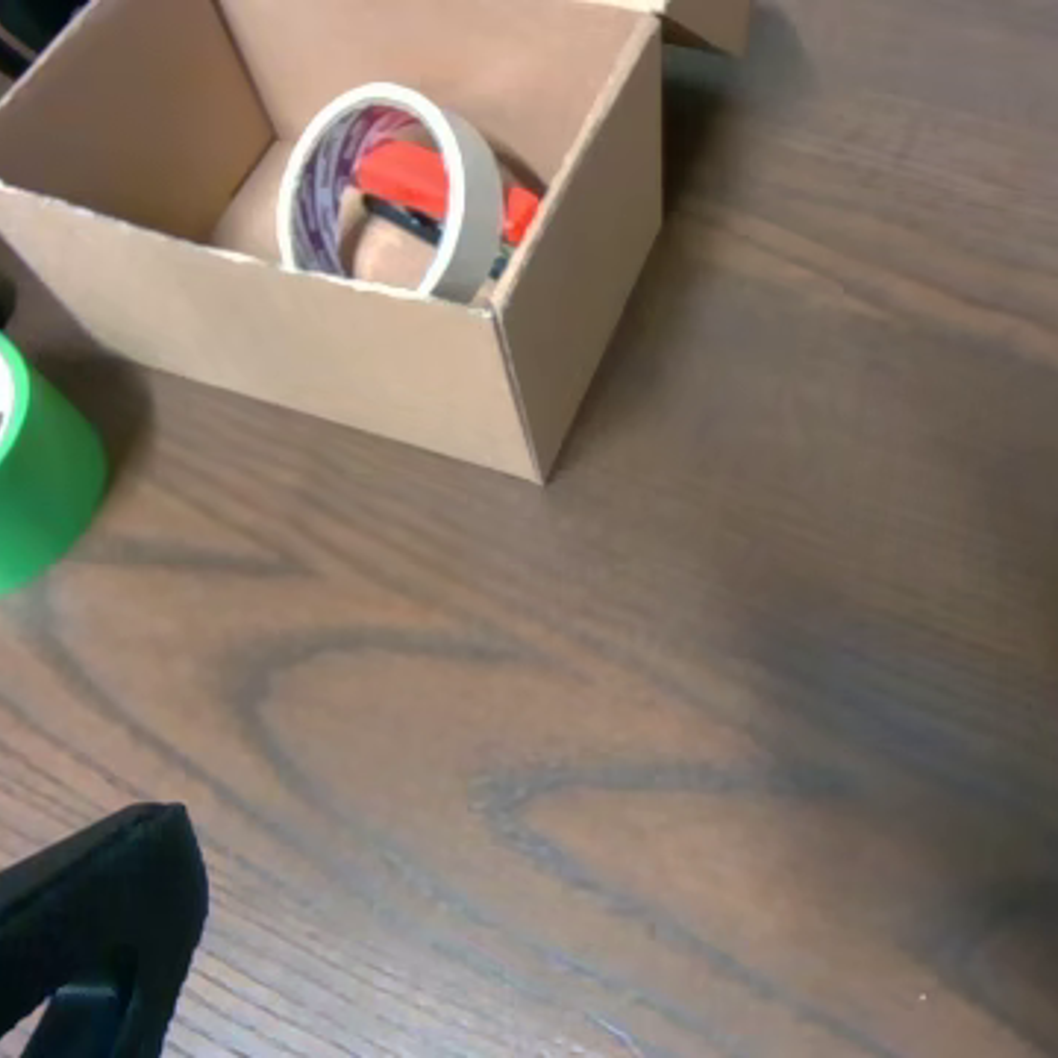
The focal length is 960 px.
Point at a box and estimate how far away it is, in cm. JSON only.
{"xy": [116, 166], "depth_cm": 35.3}
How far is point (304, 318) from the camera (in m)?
0.296
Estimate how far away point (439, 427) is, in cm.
33.5
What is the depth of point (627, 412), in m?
0.363
